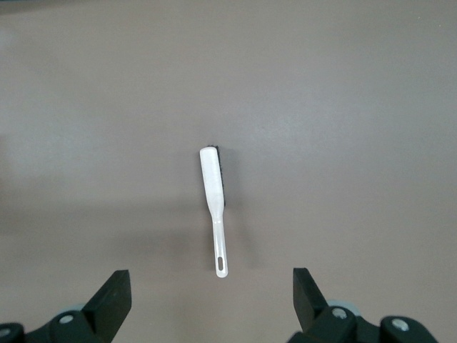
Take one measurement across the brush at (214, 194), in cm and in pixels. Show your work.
Real size ≈ 28.2 cm
Edge pixels: (208, 146), (226, 276)
Apparent size = √((226 − 208)² + (276 − 146)²) = 131 px
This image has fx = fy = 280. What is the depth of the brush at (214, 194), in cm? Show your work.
Distance = focal length × real size ÷ apparent size = 280 × 28.2 ÷ 131 = 60.3 cm
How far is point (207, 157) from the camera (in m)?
0.598
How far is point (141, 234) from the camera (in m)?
0.662
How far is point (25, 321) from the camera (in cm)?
68.9
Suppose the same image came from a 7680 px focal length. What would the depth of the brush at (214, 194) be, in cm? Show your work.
Distance = focal length × real size ÷ apparent size = 7680 × 28.2 ÷ 131 = 1653.3 cm
